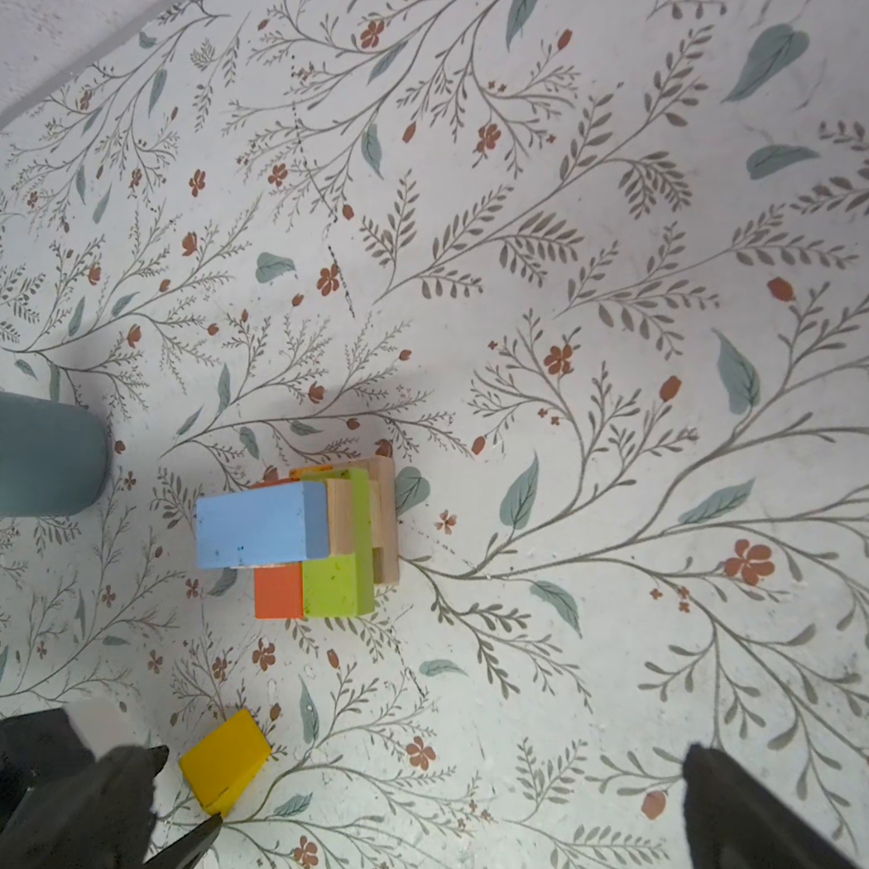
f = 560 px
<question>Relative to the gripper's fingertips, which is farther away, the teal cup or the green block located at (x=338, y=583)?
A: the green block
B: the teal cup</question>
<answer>B</answer>
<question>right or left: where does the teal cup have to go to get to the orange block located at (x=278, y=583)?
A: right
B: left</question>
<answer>A</answer>
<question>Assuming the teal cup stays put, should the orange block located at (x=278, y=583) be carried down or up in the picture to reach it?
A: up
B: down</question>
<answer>A</answer>
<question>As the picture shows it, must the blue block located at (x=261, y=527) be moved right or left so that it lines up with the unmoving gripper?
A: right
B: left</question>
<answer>A</answer>
